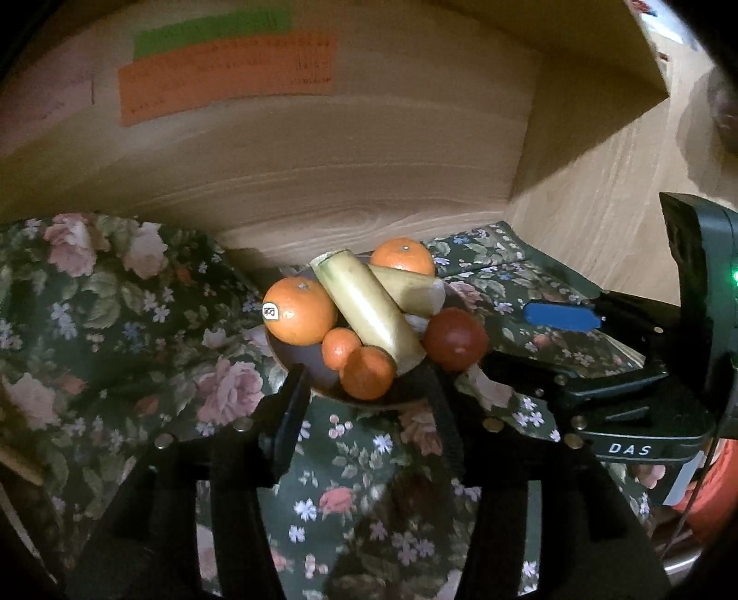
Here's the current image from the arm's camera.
Which arrow key, left or right, moves a cursor on this image from the big dark-red round fruit @ (455, 340) toward the orange @ (298, 311)? left
Sweeping your eyes across the image from left to right, which do you reach first, the big dark-red round fruit @ (455, 340) or the orange @ (298, 311)? the orange
